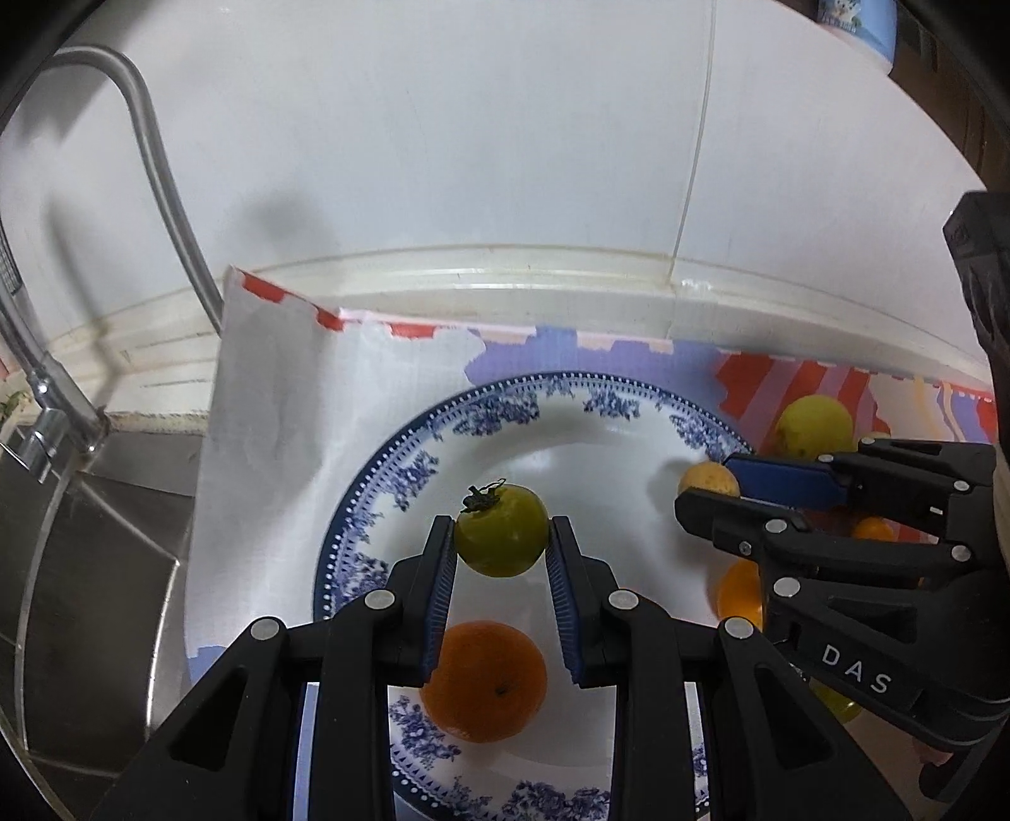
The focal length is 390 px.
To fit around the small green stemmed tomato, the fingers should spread 27mm.
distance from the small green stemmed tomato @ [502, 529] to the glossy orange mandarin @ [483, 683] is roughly 47mm
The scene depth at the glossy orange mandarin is 94mm.
